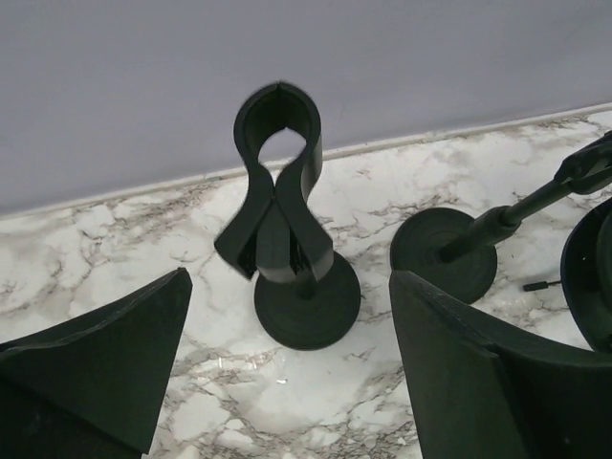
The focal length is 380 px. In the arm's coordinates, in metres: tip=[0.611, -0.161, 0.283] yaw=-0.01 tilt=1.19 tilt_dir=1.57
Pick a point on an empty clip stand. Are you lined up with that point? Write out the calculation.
Empty clip stand: pixel (282, 229)
Where the gripper would land if lowered vertically: (311, 325)
Gap right in the image ≈ -0.006 m
Gap up in the image ≈ 0.027 m
Image right, in the arm's axes = (cos(yaw), sin(yaw)) = (cos(-0.01), sin(-0.01)) = (1.000, -0.010)
Image up, in the arm's axes = (-sin(yaw), cos(yaw)) = (0.010, 1.000)
Move = gap right × image right + gap up × image up = -0.006 × (1.000, -0.010) + 0.027 × (0.010, 1.000) = (-0.006, 0.027) m
Target = tip + move = (0.611, -0.161) + (-0.006, 0.027) = (0.605, -0.134) m
Distance to move = √((-0.006)² + 0.027²) = 0.028 m
Lined up (within 0.02 m)? 0.028 ≥ 0.02, so no
